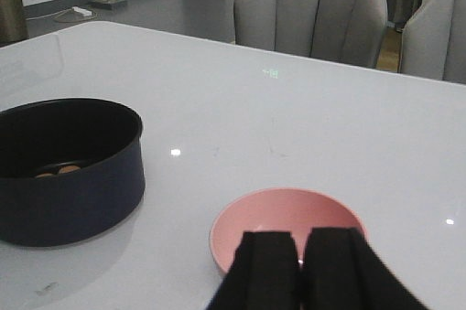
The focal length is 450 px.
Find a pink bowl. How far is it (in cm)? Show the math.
Pixel: (283, 217)
Endpoints: (210, 236), (353, 213)
Size in the image = sqrt((353 - 210)**2 + (236 - 213)**2) = 145 px
Real size ~ 13.1 cm
Depth = focal length * real size / size in the image = 450 * 13.1 / 145 = 40.7 cm
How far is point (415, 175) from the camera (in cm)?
57.8
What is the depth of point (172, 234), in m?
0.46
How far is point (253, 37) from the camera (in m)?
1.38
